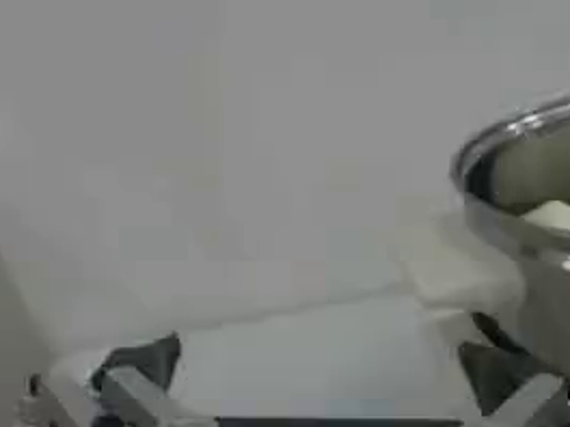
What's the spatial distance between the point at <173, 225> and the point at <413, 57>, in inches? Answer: 12.0
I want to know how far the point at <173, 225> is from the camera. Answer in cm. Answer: 76.3
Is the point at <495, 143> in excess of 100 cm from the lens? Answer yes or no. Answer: No.
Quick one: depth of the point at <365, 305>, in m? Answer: 0.748
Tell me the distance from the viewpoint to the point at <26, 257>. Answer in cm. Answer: 78.6
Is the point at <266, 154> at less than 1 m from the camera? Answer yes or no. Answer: Yes.
